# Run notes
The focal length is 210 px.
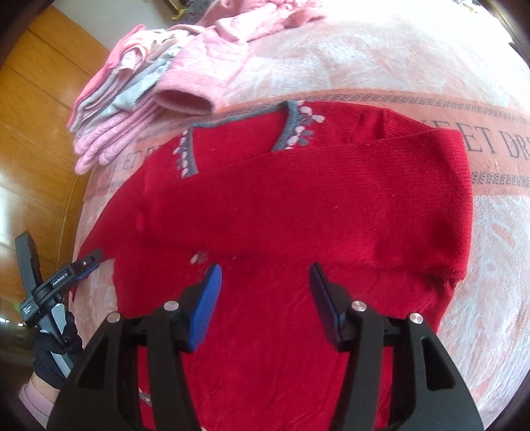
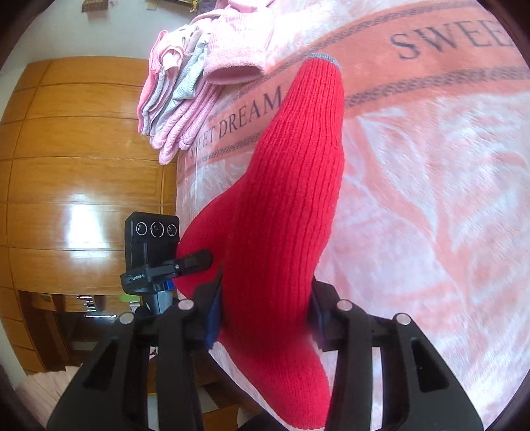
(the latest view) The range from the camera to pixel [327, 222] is 8.8 cm.
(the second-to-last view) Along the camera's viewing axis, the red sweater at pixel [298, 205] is 18.3 cm out.
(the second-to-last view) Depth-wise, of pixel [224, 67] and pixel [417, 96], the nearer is pixel [417, 96].
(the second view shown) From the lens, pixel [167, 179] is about 163.9 cm away.
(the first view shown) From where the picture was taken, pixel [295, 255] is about 17.2 cm away.
